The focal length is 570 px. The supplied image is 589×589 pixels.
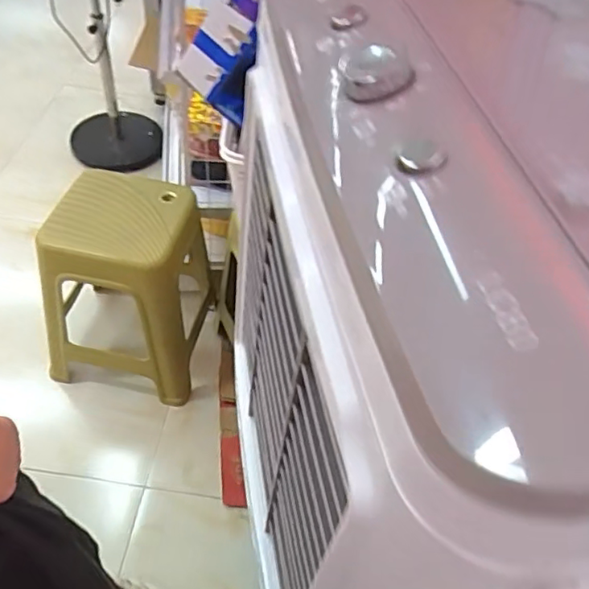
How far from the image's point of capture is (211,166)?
136.9 cm

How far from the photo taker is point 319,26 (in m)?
0.451

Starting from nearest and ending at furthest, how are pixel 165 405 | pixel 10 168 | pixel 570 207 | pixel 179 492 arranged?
1. pixel 570 207
2. pixel 179 492
3. pixel 165 405
4. pixel 10 168

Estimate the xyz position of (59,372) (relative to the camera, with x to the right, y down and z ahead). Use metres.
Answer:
(-0.548, 0.181, 1.336)

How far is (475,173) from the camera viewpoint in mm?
316

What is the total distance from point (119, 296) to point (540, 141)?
53.60 inches

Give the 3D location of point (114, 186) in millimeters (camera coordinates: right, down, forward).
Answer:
(-387, -233, 1234)

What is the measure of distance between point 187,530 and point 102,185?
0.749 meters

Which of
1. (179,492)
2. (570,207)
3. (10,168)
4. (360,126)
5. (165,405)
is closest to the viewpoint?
(570,207)

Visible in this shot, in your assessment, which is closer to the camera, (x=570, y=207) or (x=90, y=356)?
(x=570, y=207)

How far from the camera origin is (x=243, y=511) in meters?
1.218

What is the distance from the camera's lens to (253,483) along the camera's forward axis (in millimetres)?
822

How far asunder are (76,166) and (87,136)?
0.174 metres

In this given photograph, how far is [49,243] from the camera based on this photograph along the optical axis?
1103mm

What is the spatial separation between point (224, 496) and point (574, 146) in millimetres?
1080

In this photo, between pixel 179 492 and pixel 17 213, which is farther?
pixel 17 213

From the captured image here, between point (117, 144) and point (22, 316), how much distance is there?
687 mm

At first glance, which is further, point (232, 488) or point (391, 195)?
point (232, 488)

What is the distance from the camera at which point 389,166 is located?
333 millimetres

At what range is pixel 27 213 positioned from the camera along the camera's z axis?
1.688m

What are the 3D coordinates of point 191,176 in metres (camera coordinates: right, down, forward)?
(-0.250, -0.287, 1.395)

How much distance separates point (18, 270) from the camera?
158.6 centimetres

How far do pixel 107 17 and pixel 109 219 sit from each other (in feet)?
2.784
